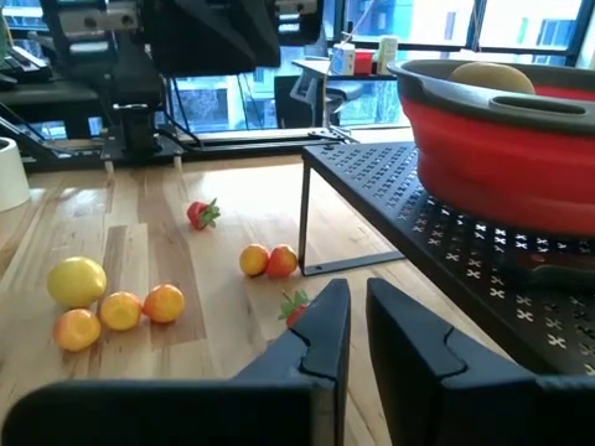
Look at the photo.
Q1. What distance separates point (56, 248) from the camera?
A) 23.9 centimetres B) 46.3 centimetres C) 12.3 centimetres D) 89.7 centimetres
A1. B

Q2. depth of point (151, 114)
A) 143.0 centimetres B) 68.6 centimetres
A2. B

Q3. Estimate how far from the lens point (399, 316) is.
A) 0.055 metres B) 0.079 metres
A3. B

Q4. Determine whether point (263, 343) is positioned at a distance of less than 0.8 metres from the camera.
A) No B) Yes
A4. B

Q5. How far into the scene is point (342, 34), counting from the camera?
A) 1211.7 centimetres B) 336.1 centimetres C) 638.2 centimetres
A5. B

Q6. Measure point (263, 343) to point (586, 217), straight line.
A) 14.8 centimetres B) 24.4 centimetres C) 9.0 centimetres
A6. B

